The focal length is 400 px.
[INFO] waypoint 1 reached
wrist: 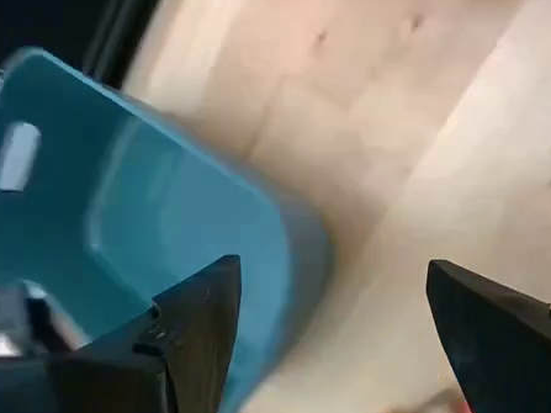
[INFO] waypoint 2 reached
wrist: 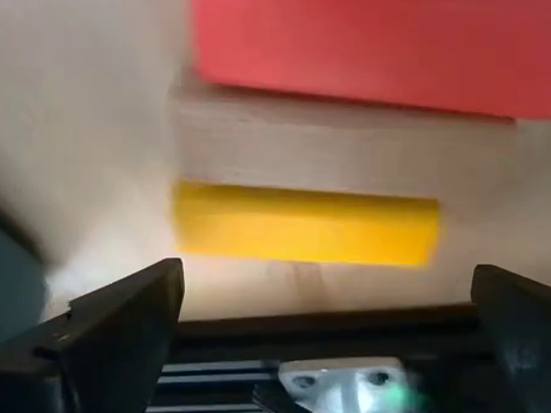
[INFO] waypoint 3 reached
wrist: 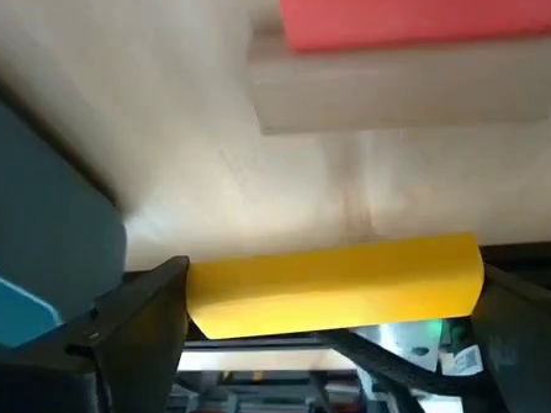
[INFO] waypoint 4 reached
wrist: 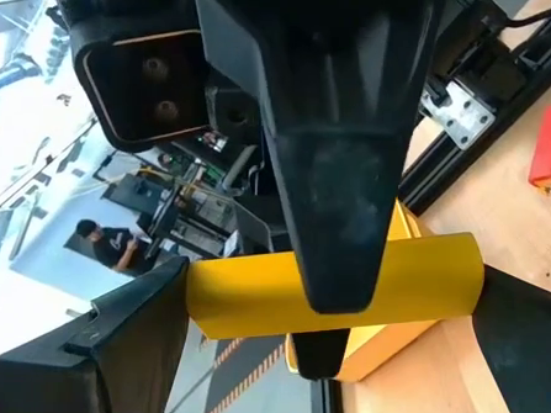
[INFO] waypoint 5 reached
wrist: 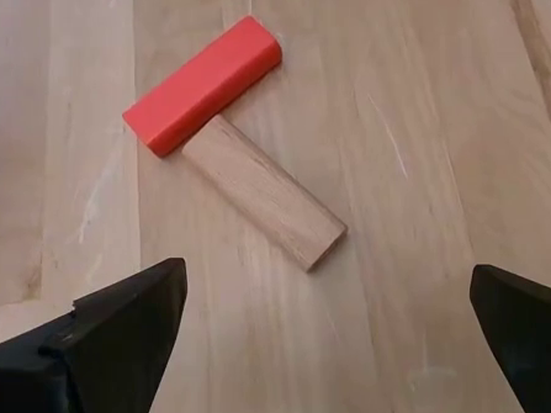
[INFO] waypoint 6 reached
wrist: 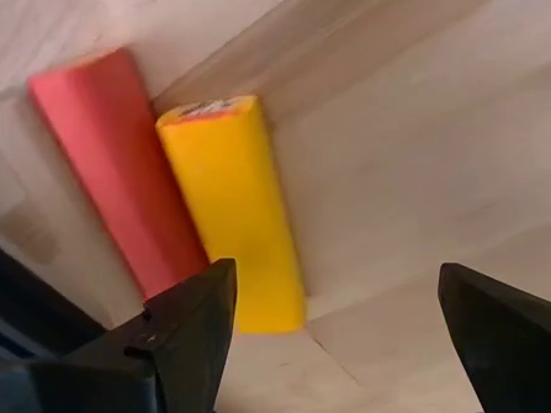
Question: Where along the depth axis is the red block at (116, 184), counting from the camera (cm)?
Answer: 10 cm

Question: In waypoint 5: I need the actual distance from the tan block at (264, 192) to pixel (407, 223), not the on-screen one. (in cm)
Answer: 6 cm

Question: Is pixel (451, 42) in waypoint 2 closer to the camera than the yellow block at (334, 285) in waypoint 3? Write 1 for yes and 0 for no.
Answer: 1

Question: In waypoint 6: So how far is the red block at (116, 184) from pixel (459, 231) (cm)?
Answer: 10 cm

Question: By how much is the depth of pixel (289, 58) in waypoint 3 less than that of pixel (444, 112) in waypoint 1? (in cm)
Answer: 10 cm

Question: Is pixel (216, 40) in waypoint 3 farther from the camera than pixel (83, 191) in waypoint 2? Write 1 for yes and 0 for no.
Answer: 0

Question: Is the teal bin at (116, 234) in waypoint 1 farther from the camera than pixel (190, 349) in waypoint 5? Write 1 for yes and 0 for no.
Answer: 1

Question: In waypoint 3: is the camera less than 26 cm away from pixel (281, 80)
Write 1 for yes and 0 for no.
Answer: 1

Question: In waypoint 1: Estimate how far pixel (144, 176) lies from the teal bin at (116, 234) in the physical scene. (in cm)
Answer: 5 cm

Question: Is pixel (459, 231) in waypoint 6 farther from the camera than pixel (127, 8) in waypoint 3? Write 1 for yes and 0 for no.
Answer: 1

